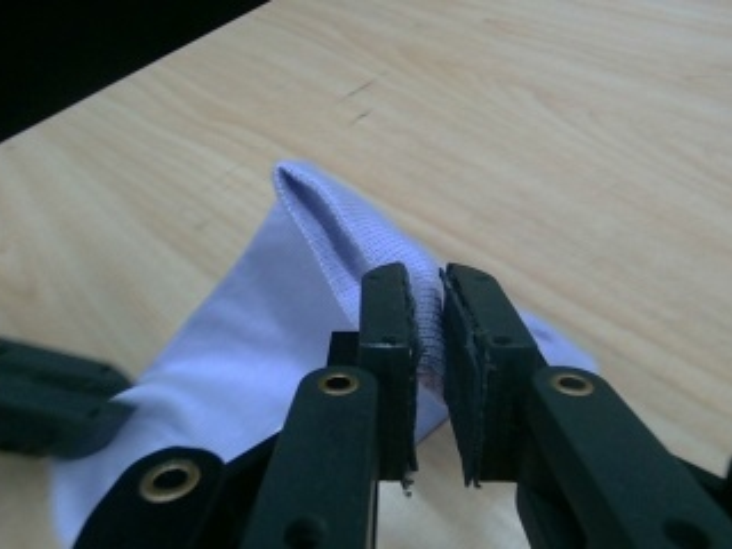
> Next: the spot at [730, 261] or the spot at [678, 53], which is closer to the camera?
The spot at [730, 261]
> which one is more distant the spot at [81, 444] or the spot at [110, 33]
The spot at [110, 33]
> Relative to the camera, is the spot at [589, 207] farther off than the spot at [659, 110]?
No
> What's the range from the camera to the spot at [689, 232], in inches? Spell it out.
Seven inches
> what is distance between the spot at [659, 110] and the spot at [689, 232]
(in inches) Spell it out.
Three inches
